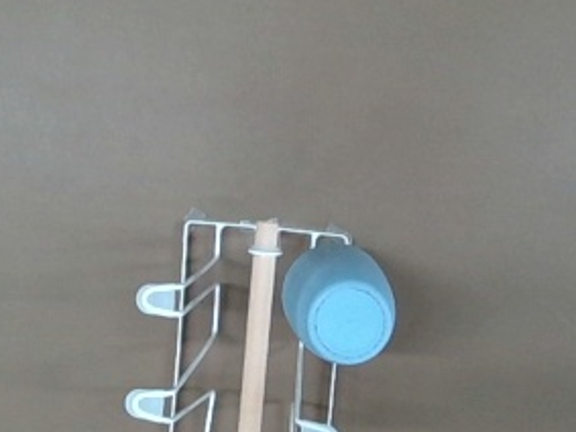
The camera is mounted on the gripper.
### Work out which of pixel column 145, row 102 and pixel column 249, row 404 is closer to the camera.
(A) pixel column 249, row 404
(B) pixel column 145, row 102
A

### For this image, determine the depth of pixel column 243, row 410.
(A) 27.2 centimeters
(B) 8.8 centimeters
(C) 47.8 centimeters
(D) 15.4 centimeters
C

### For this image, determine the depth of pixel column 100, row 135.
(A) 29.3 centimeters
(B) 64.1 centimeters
B

